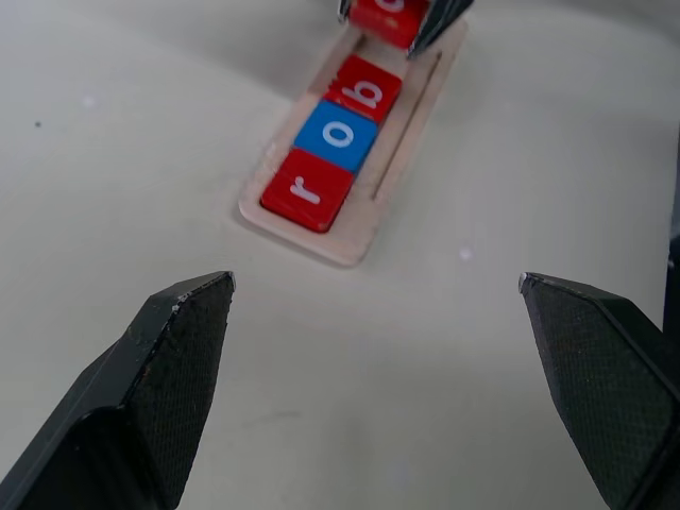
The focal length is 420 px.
- camera depth of point (384, 112) (mm): 199
- closer to viewer point (131, 333) vs point (653, 238): point (131, 333)
- dist point (364, 269) to point (131, 333) (mm): 119
- depth to point (157, 242) (mm): 169
- depth to point (152, 16) (mm): 212
- farther one between point (364, 269) and point (295, 73): point (295, 73)
